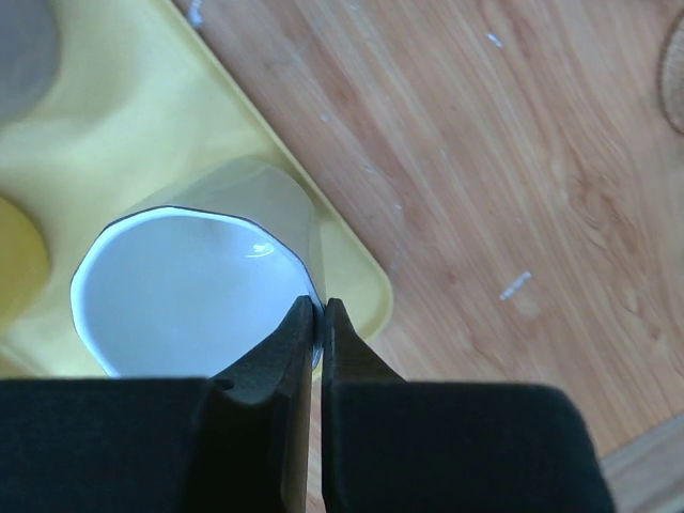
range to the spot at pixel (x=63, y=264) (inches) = 9.3
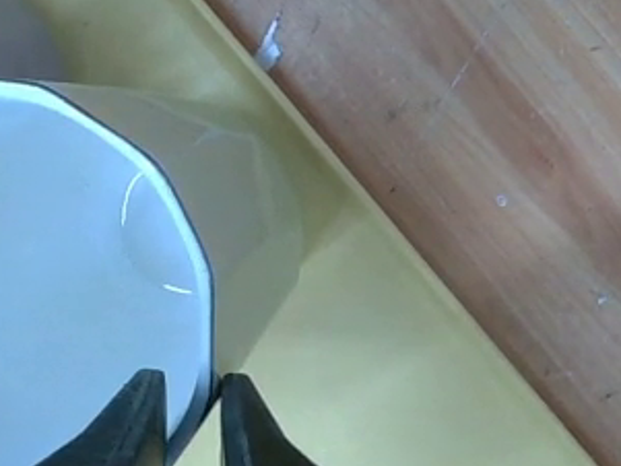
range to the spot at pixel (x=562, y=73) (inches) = 9.0
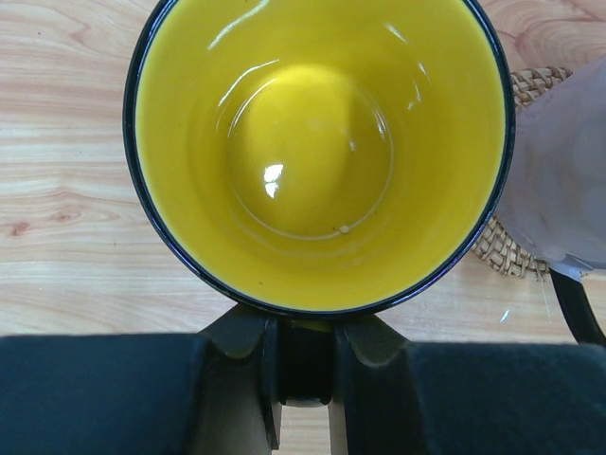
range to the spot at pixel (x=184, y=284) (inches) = 7.2
